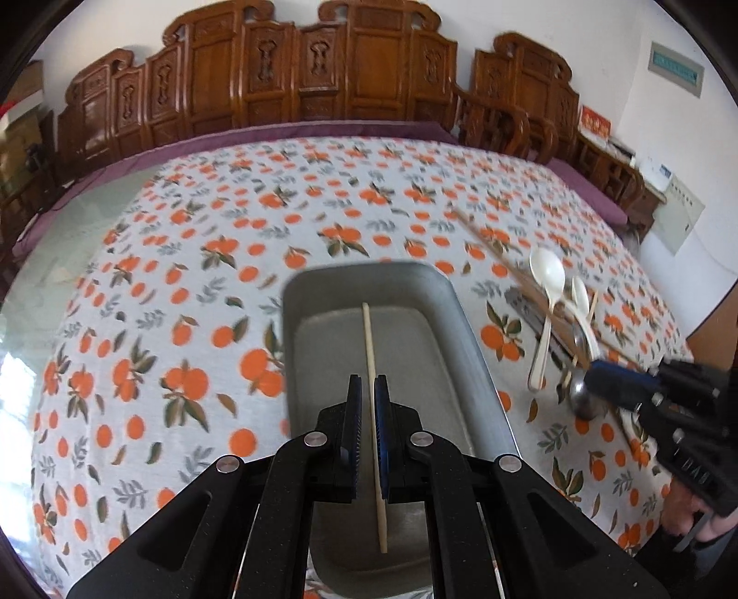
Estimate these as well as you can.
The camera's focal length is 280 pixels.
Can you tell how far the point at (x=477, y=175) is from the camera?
approximately 47.5 centimeters

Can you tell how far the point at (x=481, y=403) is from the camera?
approximately 17.3 centimeters

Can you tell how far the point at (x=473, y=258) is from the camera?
approximately 31.2 centimeters

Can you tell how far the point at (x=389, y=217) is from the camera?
approximately 34.4 centimeters

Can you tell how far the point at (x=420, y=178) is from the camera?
approximately 42.9 centimeters

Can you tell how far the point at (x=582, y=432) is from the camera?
approximately 18.9 centimeters

